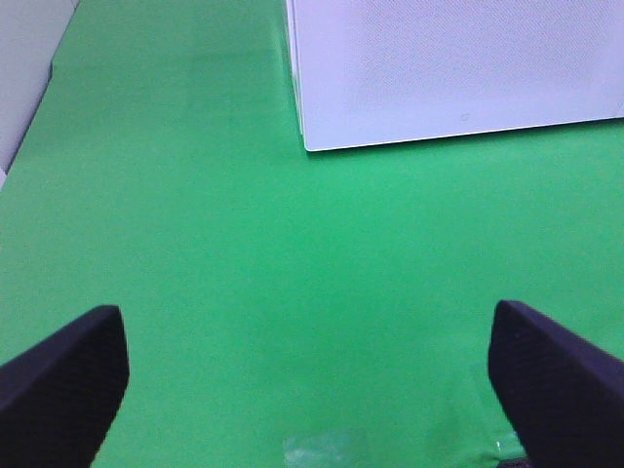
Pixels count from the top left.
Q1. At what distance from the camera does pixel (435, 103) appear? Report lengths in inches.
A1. 19.7 in.

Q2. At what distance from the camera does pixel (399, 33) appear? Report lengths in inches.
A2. 17.2 in.

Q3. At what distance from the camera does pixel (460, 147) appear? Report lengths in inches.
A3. 21.3 in.

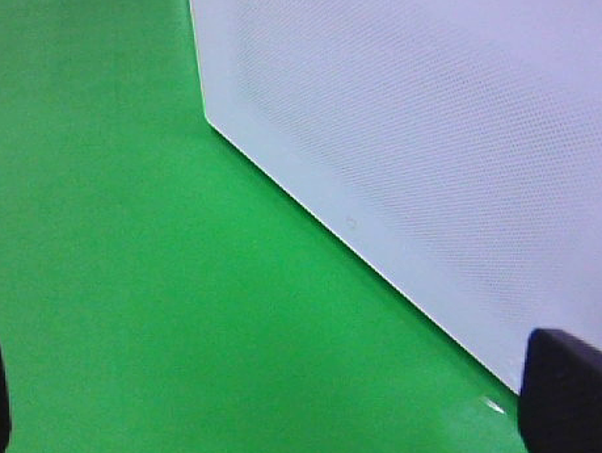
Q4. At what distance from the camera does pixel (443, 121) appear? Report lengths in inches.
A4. 12.3 in.

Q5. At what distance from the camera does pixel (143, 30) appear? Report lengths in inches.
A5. 25.5 in.

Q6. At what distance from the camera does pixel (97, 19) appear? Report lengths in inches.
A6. 26.1 in.

